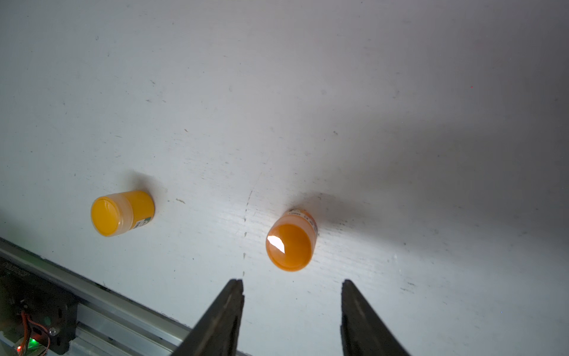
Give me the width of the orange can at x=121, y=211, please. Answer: Maybe 32 millimeters.
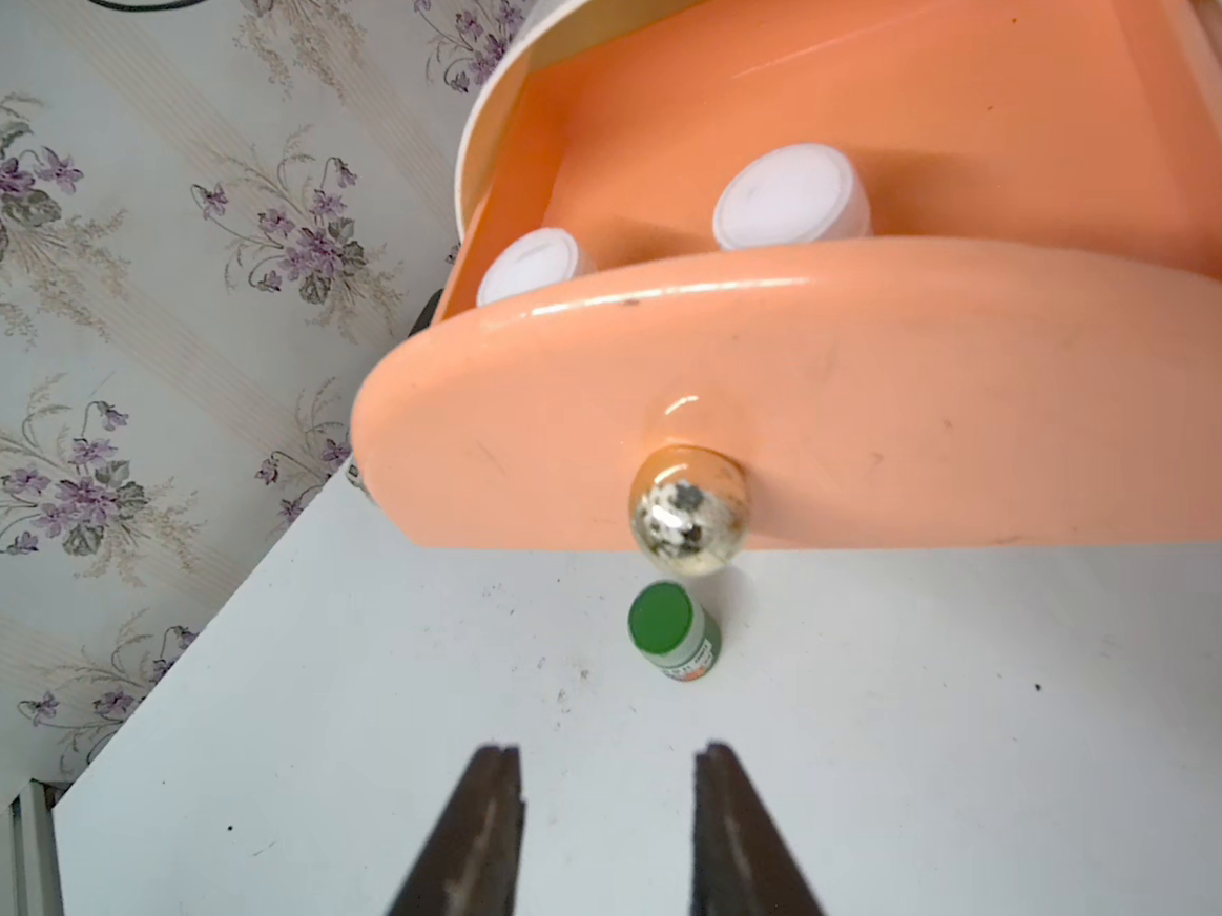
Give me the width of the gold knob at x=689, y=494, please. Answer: Maybe 21 millimeters.
